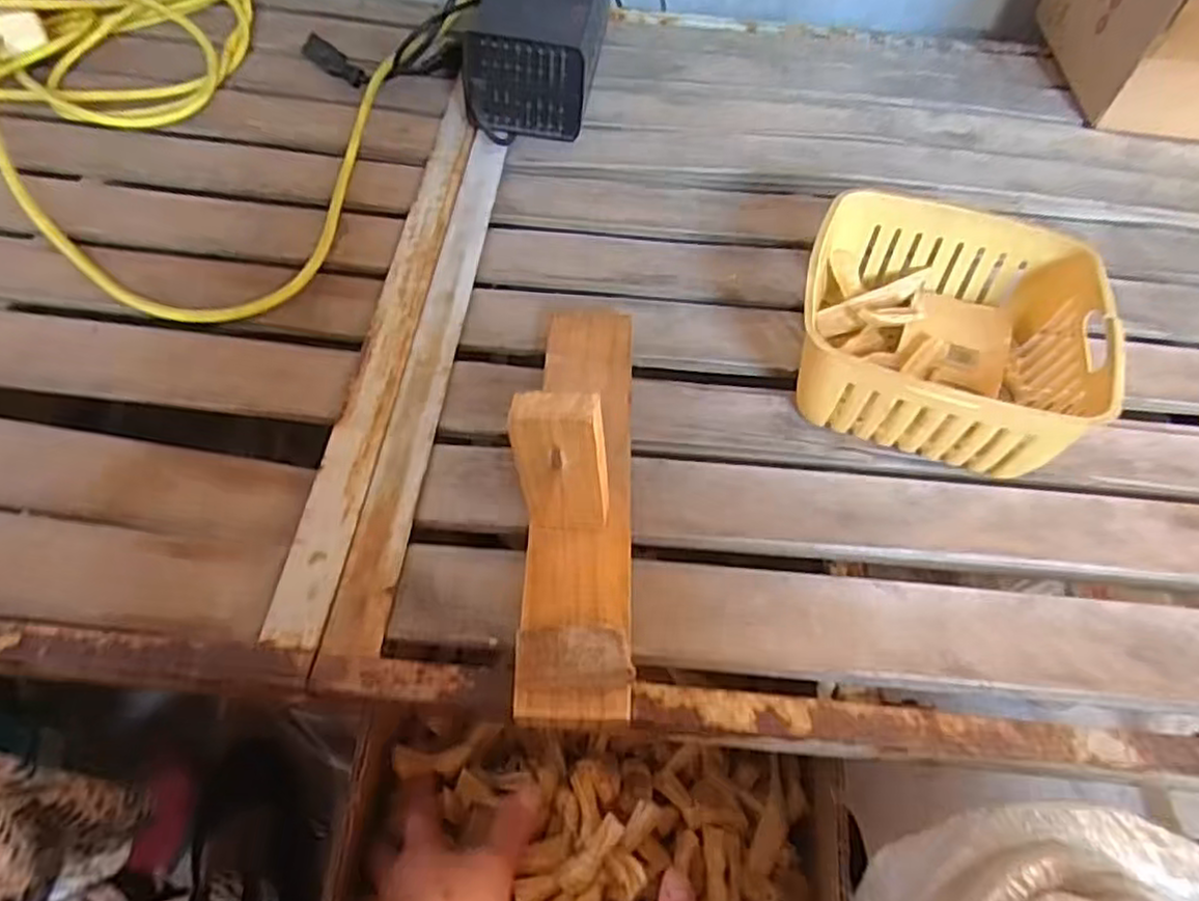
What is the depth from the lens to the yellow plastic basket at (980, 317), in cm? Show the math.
Edge pixels: (802, 334), (1125, 334)
Physical span across the line of sight ≈ 21.7 cm
Span in the image = 1125 - 802 = 323 px
Focal length ≈ 730 px
Depth = focal length × physical span / span in the image = 730 × 21.7 / 323 = 49.0 cm
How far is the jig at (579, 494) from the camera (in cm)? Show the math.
Edge pixels: (569, 312), (572, 724)
Physical span across the line of sight ≈ 23.1 cm
Span in the image = √((572 - 569)² + (724 - 312)²) = 412 px
Depth = focal length × physical span / span in the image = 730 × 23.1 / 412 = 40.9 cm
